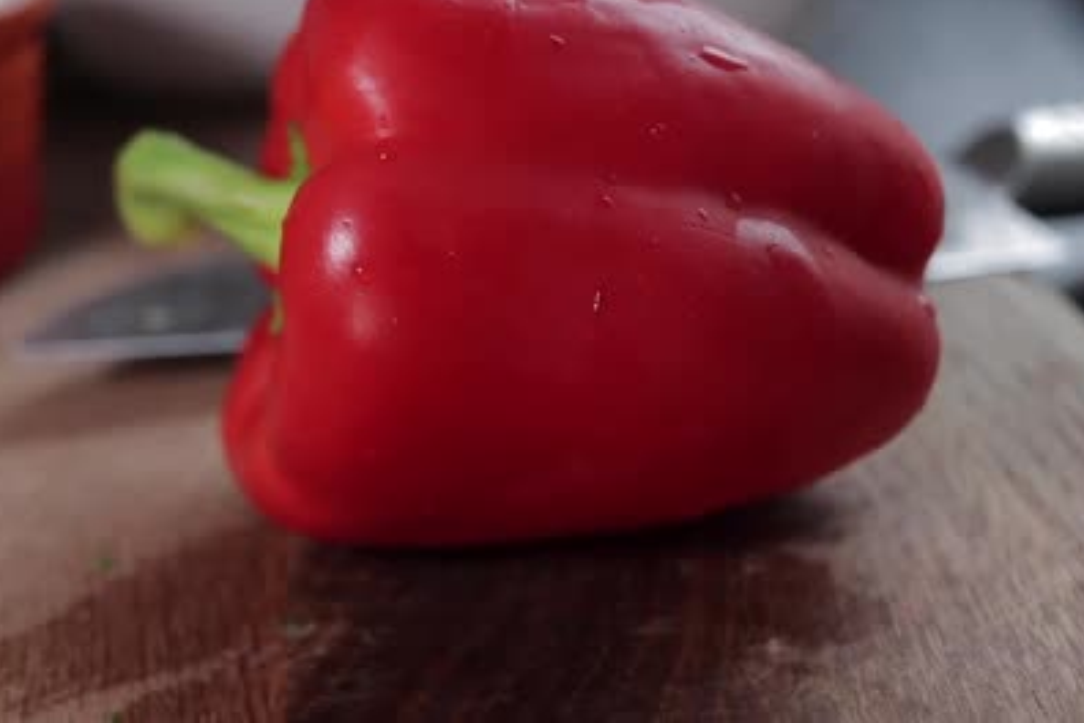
How much further away from here is the knife blade at (236, 288) than point (696, 327)? Reply in plain English. Relative to the camera, the knife blade at (236, 288) is deeper than point (696, 327) by 85 mm.
In this picture, how far from the camera is the red bell pepper? Reply in plain English. The red bell pepper appears at a camera distance of 289 mm.
Please report the distance between the lens and the green pepper stem. Reply in plain English. The photo places the green pepper stem at a depth of 329 mm.
Would you say point (748, 61) sits under 600 mm away from the camera? yes
